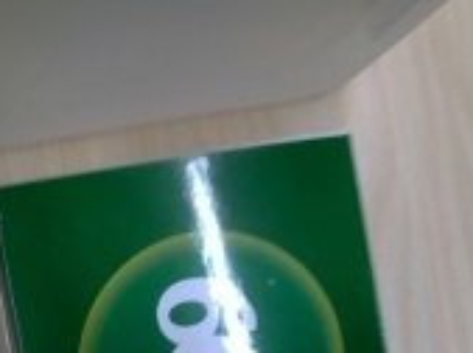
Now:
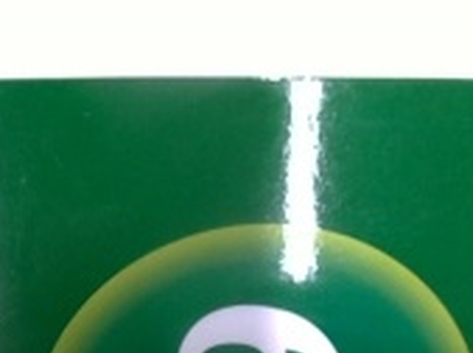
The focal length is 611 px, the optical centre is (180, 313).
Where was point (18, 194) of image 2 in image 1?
moved
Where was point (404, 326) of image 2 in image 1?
moved
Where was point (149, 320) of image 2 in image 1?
moved
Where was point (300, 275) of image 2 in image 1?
moved
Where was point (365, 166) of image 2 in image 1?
moved
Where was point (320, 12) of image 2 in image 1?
out of view
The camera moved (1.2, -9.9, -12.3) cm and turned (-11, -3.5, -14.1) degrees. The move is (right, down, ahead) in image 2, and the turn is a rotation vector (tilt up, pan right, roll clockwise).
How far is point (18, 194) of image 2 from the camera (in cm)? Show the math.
In image 1: it moved, so can't triangulate
Estimated depth: about 7.0 cm
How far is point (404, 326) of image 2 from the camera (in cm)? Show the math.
In image 1: it moved, so can't triangulate
Estimated depth: about 7.2 cm
